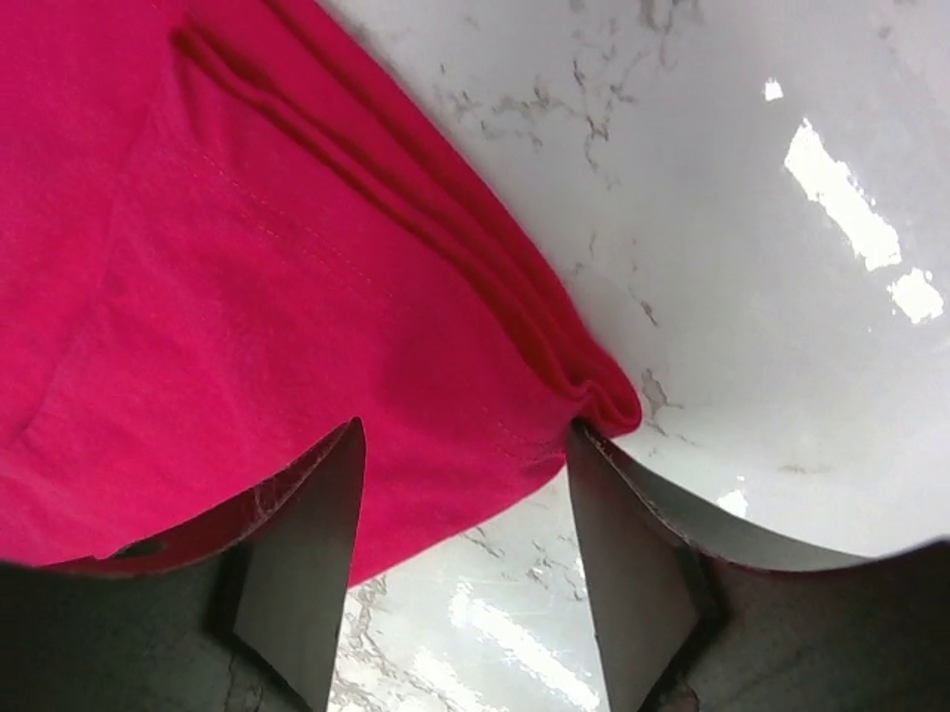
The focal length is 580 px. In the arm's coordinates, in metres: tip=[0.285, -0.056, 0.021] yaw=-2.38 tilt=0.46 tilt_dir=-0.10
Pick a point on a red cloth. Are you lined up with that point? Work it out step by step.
Red cloth: at (253, 255)
Where the gripper would land: (472, 424)
Offset right in the image ≈ -0.057 m
Offset up in the image ≈ 0.042 m
Image right, in the arm's axes = (cos(yaw), sin(yaw)) = (cos(-2.38), sin(-2.38)) = (-0.724, -0.690)
Image up, in the arm's axes = (-sin(yaw), cos(yaw)) = (0.690, -0.724)
Move = offset right × image right + offset up × image up = -0.057 × (-0.724, -0.690) + 0.042 × (0.690, -0.724) = (0.070, 0.009) m
New position = tip + move = (0.285, -0.056) + (0.070, 0.009) = (0.355, -0.047) m
Length of the move = √(0.070² + 0.009²) = 0.071 m
Lined up (within 0.02 m)? 0.071 ≥ 0.02, so no
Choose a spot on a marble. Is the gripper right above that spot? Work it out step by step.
Marble: at (723, 171)
Where the gripper would land: (472, 424)
Offset right in the image ≈ 0.049 m
Offset up in the image ≈ 0.068 m
Image right, in the arm's axes = (cos(yaw), sin(yaw)) = (cos(-2.38), sin(-2.38)) = (-0.724, -0.690)
Image up, in the arm's axes = (-sin(yaw), cos(yaw)) = (0.690, -0.724)
Move = offset right × image right + offset up × image up = 0.049 × (-0.724, -0.690) + 0.068 × (0.690, -0.724) = (0.011, -0.083) m
New position = tip + move = (0.285, -0.056) + (0.011, -0.083) = (0.296, -0.139) m
Length of the move = √(0.011² + (-0.083)²) = 0.084 m
Lined up (within 0.02 m)? 0.084 ≥ 0.02, so no
